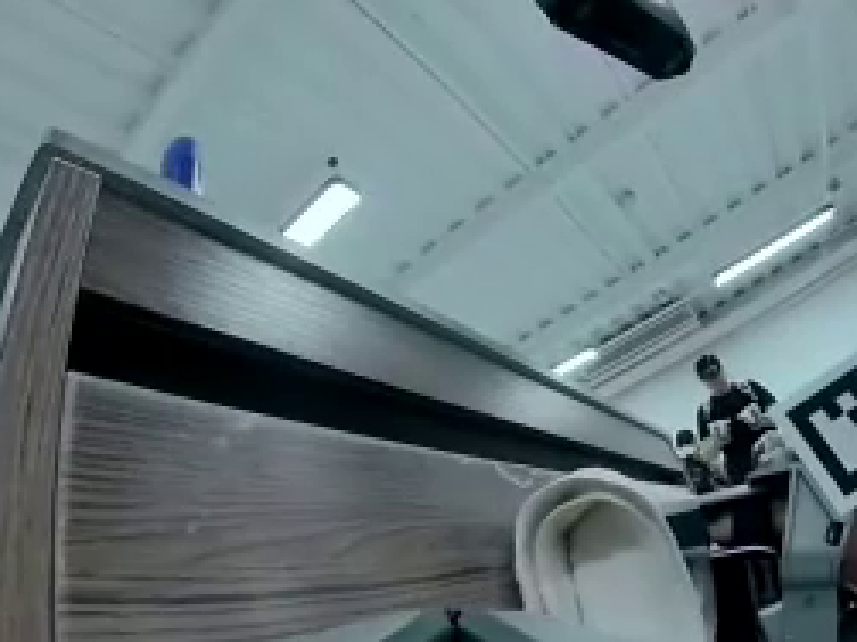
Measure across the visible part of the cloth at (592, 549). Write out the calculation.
Actual size ≈ 8.9 cm
Opposite edges: (512, 535), (684, 566)
Apparent size = √((684 - 512)² + (566 - 535)²) = 175 px
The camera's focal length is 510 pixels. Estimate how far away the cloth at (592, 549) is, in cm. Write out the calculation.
Depth = focal length × actual size / apparent size = 510 × 8.9 / 175 = 25.9 cm
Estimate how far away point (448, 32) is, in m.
2.259
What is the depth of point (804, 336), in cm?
463.6
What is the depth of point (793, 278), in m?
4.637
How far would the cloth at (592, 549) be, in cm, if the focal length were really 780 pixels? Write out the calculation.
Depth = focal length × actual size / apparent size = 780 × 8.9 / 175 = 39.7 cm
